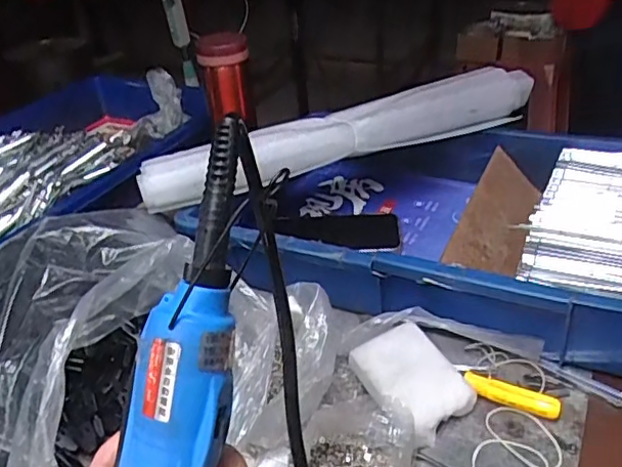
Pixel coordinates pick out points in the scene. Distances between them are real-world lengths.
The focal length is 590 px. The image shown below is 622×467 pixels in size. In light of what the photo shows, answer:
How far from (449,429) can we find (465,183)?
1.091 feet

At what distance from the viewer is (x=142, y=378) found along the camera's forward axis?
230 mm

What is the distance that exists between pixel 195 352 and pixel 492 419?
0.919ft

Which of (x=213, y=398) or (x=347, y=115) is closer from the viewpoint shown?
(x=213, y=398)

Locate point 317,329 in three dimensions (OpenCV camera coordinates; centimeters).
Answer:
(0.5, 7.0, 43.5)

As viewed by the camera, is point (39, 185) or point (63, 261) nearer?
point (63, 261)

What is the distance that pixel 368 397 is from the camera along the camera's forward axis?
1.463 feet

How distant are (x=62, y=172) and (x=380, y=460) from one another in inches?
18.88

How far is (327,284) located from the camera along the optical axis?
0.51 m

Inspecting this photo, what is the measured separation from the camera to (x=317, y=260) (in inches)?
19.47

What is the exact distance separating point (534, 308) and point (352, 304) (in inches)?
6.19

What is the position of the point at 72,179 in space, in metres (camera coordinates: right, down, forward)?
(-0.263, -0.059, 0.655)

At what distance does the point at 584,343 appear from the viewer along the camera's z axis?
17.62 inches

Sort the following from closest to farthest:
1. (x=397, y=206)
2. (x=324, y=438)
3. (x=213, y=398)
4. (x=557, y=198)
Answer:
(x=213, y=398) < (x=324, y=438) < (x=557, y=198) < (x=397, y=206)

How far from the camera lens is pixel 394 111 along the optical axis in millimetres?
592

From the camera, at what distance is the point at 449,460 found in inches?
15.83

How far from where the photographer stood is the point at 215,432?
9.19 inches

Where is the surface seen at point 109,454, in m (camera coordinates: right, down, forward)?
(-0.083, 0.091, 0.246)

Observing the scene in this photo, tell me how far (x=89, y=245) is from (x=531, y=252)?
34.8 centimetres

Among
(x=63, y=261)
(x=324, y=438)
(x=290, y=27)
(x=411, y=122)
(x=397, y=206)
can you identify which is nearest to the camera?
(x=324, y=438)

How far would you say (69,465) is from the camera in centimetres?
41.5

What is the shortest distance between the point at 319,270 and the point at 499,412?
0.578 feet

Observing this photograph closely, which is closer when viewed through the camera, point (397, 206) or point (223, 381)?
point (223, 381)
